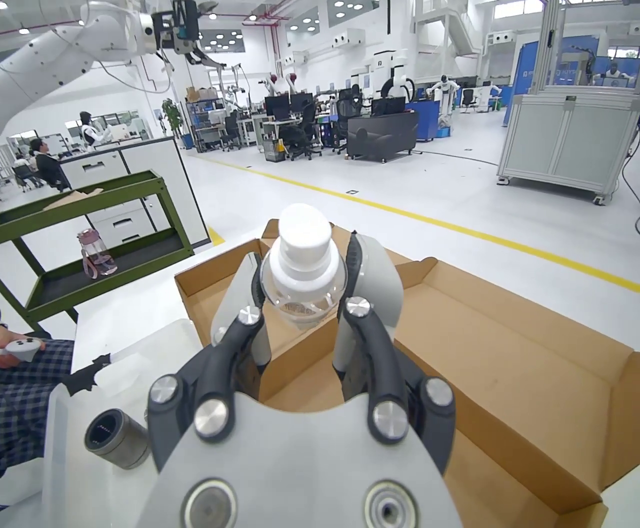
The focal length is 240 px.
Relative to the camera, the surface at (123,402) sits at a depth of 35.6 centimetres.
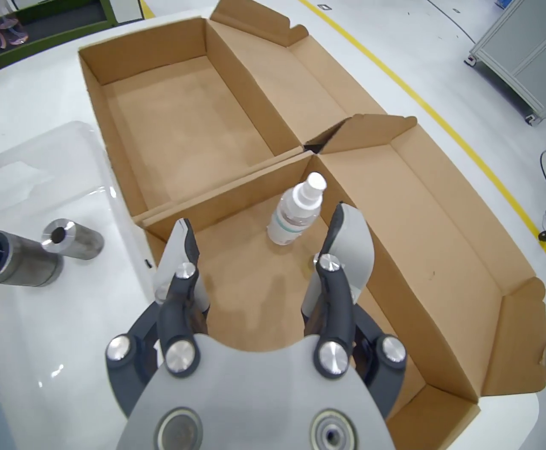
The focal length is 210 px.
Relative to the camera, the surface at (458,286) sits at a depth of 24.0 centimetres.
